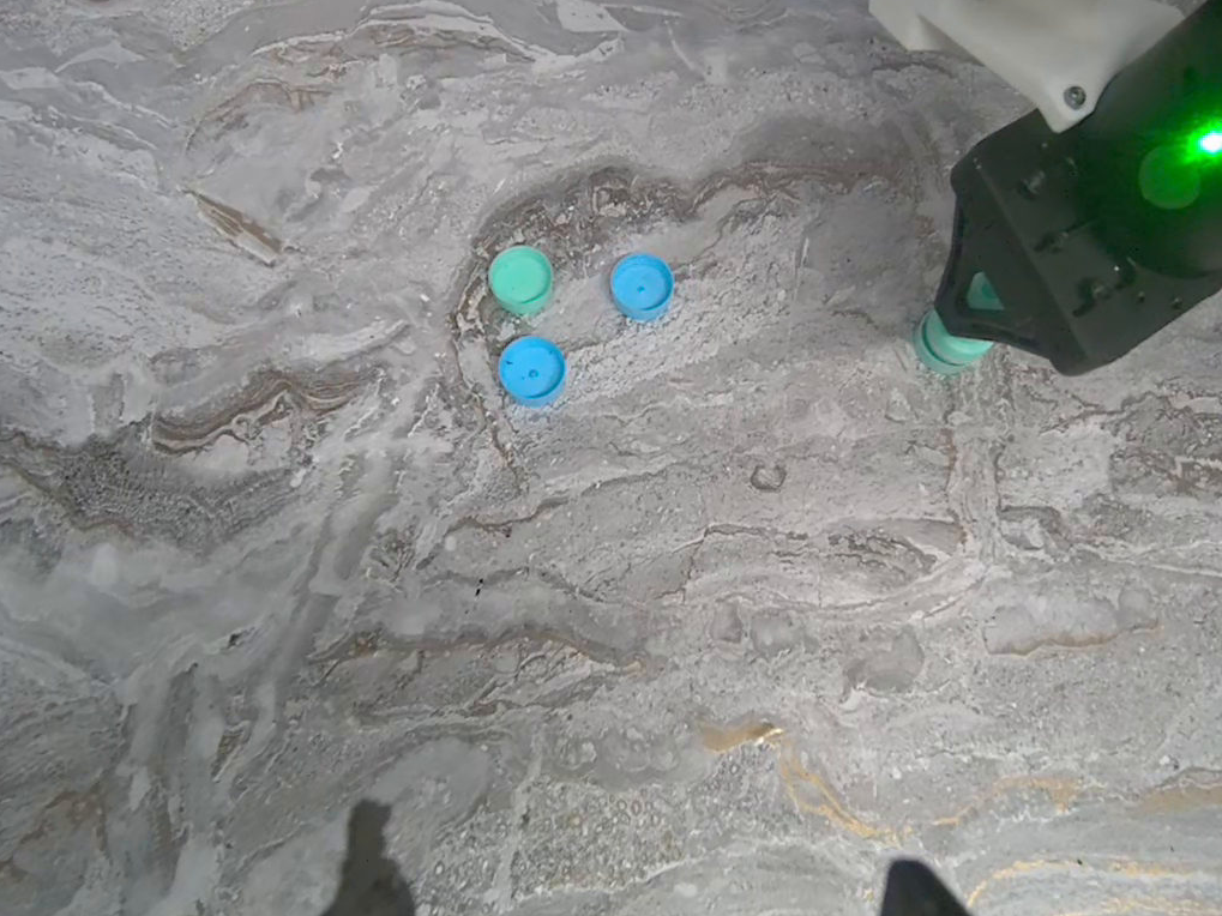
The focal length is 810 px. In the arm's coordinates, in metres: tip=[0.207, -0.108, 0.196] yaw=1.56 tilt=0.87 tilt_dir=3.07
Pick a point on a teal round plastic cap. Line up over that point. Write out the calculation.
Teal round plastic cap: at (517, 267)
Where the gripper would land: (609, 848)
Error right in the image ≈ -0.043 m
Error up in the image ≈ 0.210 m
Image right, in the arm's axes = (cos(yaw), sin(yaw)) = (cos(1.56), sin(1.56)) = (0.011, 1.000)
Image up, in the arm's axes = (-sin(yaw), cos(yaw)) = (-1.000, 0.011)
Move = error right * image right + error up * image up = -0.043 * (0.011, 1.000) + 0.210 * (-1.000, 0.011) = (-0.210, -0.041) m
Target = tip + move = (0.207, -0.108) + (-0.210, -0.041) = (-0.003, -0.149) m
Distance to move = sqrt((-0.210)^2 + (-0.041)^2) = 0.214 m
Lined up already (within 0.02 m)? 0.214 >= 0.02, so no
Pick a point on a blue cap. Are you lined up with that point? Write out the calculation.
Blue cap: at (645, 277)
Where the gripper would land: (609, 848)
Error right in the image ≈ 0.011 m
Error up in the image ≈ 0.206 m
Image right, in the arm's axes = (cos(yaw), sin(yaw)) = (cos(1.56), sin(1.56)) = (0.011, 1.000)
Image up, in the arm's axes = (-sin(yaw), cos(yaw)) = (-1.000, 0.011)
Move = error right * image right + error up * image up = 0.011 * (0.011, 1.000) + 0.206 * (-1.000, 0.011) = (-0.206, 0.013) m
Target = tip + move = (0.207, -0.108) + (-0.206, 0.013) = (0.001, -0.095) m
Distance to move = sqrt((-0.206)^2 + 0.013^2) = 0.206 m
Lined up (within 0.02 m)? 0.206 >= 0.02, so no
